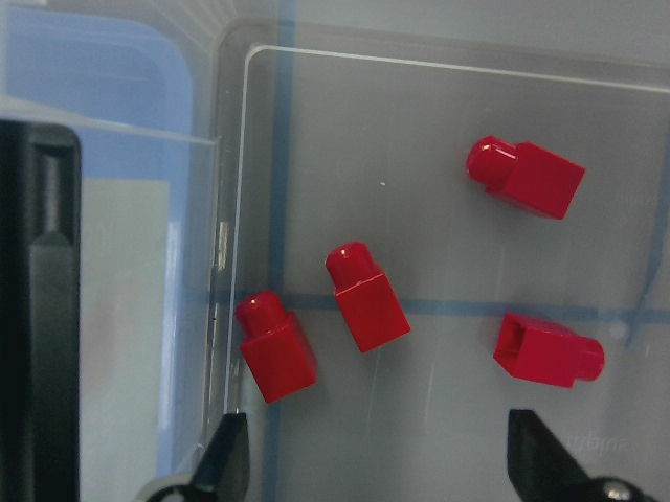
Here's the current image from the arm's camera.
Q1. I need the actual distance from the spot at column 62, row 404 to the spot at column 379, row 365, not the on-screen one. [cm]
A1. approximately 20.8 cm

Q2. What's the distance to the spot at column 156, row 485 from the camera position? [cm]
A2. approximately 24.4 cm

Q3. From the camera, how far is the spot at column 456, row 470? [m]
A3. approximately 0.323 m

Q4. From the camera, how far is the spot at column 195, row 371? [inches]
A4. approximately 12.1 in

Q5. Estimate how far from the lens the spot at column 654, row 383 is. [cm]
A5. approximately 31.9 cm

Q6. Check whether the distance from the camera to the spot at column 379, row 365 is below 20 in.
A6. yep

